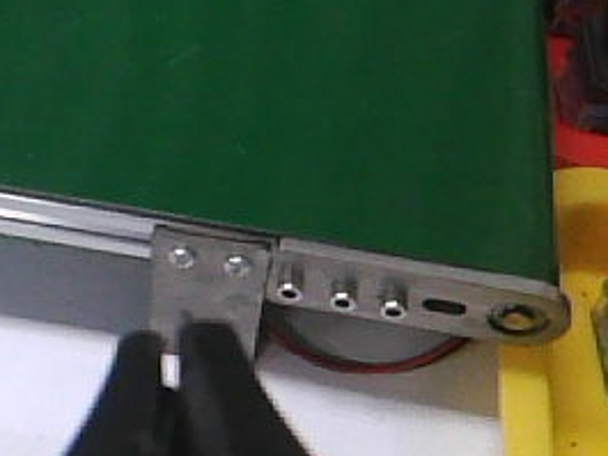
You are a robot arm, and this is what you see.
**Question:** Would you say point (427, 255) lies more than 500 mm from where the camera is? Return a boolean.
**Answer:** false

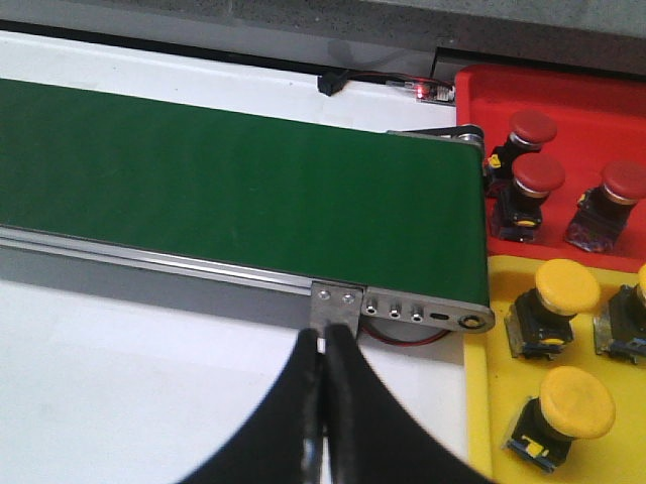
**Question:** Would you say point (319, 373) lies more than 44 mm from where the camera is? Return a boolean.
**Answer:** true

